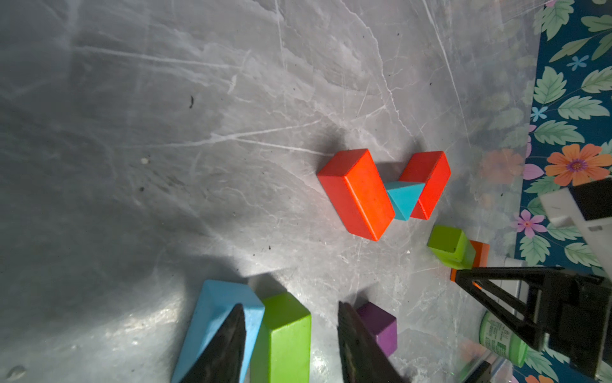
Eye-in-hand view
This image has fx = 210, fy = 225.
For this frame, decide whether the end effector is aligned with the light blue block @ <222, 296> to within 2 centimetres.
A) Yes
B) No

B

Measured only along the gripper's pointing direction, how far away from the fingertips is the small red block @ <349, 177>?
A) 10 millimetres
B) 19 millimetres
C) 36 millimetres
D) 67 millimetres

D

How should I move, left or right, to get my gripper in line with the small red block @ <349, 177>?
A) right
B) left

A

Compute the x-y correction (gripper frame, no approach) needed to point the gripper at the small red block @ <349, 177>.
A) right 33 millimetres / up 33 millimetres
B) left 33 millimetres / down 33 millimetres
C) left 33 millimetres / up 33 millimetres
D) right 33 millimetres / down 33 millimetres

A

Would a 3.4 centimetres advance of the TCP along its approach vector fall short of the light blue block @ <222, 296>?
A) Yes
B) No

B

